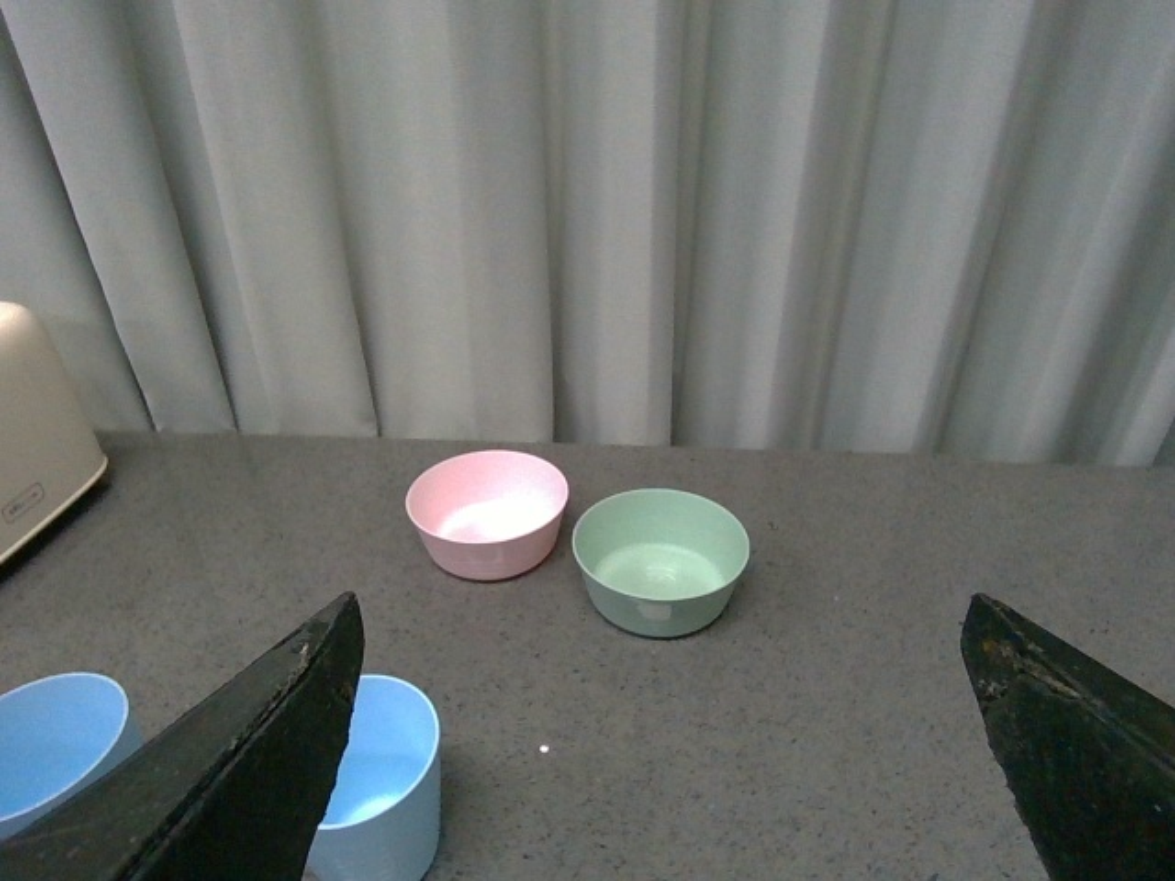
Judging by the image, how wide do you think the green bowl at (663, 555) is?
About 115 millimeters across.
